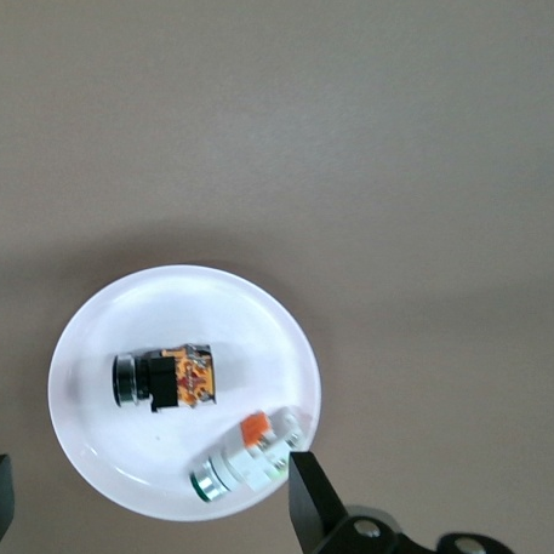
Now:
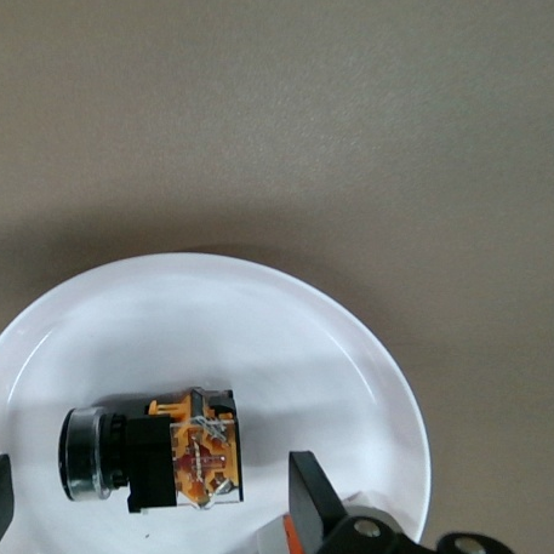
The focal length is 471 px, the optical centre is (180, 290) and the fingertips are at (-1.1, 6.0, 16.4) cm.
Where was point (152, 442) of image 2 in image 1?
[164, 370]
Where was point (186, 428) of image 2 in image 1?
[183, 362]
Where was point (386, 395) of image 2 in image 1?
[298, 349]
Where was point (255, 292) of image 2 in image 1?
[222, 287]
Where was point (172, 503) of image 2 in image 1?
[176, 405]
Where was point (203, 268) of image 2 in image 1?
[193, 274]
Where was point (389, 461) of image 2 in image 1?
[300, 386]
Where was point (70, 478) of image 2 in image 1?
[120, 392]
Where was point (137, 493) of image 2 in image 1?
[156, 399]
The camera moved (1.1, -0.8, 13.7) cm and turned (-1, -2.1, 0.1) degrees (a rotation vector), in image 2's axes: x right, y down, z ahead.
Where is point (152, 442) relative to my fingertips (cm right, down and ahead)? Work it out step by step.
In image 1: (164, 370)
Lens distortion: small
Without the rotation = (164, 370) rotated by (1, 2.1, -0.1) degrees = (181, 362)
Disparity in y = 362 - 442 = -80 px
Pixels from centre = 362 - 290 = 72 px
Depth = (focal length · move down - pixels from centre · move ahead) / disparity = (471 · (-0.8) - 72 · 13.7) / (-80) = (-376.8 - 986.4) / (-80) = -1363.2 / (-80) = 17.0 cm
Right of the camera = (x - centre x) · depth / focal length = (152 - 180) · 17.0 / 471 = -1.0 cm
Down from the camera = (y - centre y) · depth / focal length = (442 - 290) · 17.0 / 471 = 5.5 cm
Offset = (right, down, depth) - fingertips = (-1.0, 5.5, 17.0) - (-1.1, 6.0, 16.4) = (0.1, -0.5, 0.6) cm
If I closed now, would that point be between the fingertips? maybe
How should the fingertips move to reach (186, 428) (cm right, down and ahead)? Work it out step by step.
In image 1: (183, 362)
Lens distortion: small
Without the rotation = (183, 362) rotated by (1, 2.1, -0.1) degrees = (200, 354)
Disparity in y = 354 - 428 = -74 px
Pixels from centre = 354 - 290 = 64 px
Depth = (focal length · move down - pixels from centre · move ahead) / disparity = (471 · (-0.8) - 64 · 13.7) / (-74) = (-376.8 - 876.8) / (-74) = -1253.6 / (-74) = 16.9 cm
Right of the camera = (x - centre x) · depth / focal length = (186 - 180) · 16.9 / 471 = 0.2 cm
Down from the camera = (y - centre y) · depth / focal length = (428 - 290) · 16.9 / 471 = 5.0 cm
Offset = (right, down, depth) - fingertips = (0.2, 5.0, 16.9) - (-1.1, 6.0, 16.4) = (1.3, -1.0, 0.5) cm
If I closed now, would that point be between the fingertips? maybe
